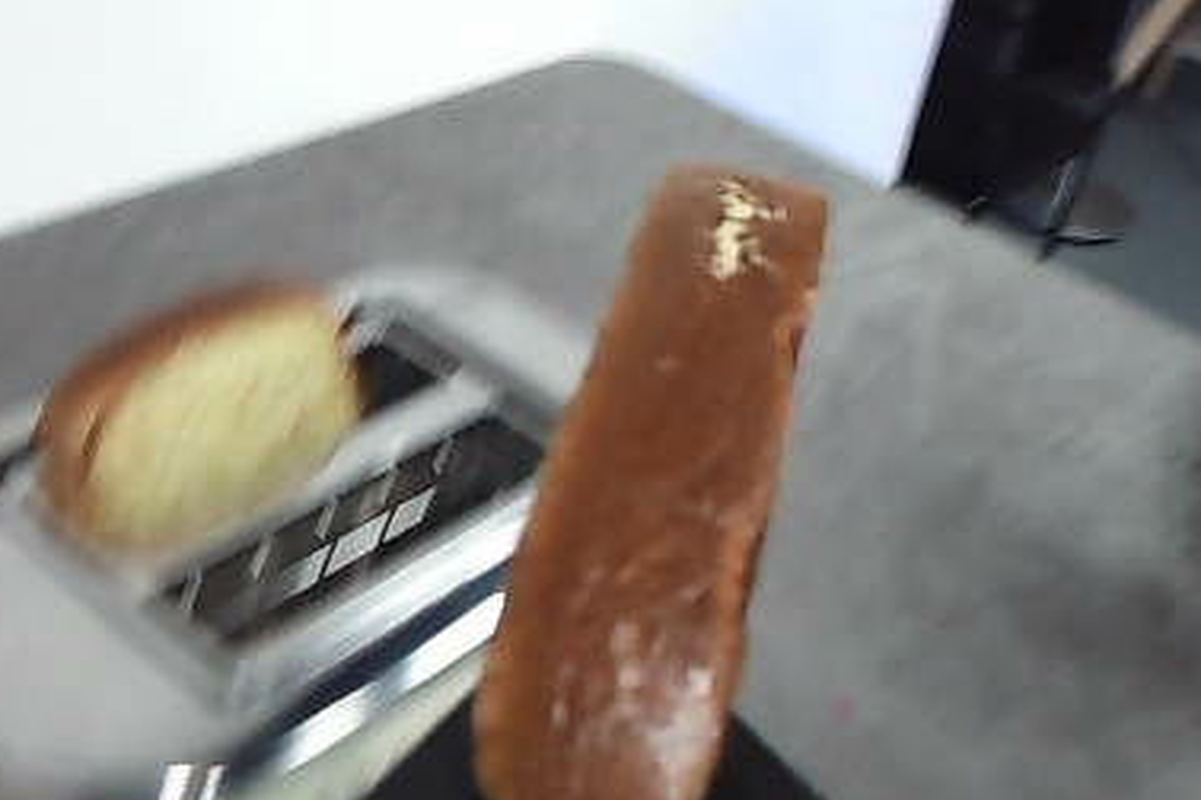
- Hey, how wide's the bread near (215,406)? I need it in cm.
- ~6.3 cm
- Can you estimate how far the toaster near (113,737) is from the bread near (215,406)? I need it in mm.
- ~107 mm
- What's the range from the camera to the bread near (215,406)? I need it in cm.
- ~42.0 cm
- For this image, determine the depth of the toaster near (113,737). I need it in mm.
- ~350 mm
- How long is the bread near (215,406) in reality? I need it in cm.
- ~10.1 cm
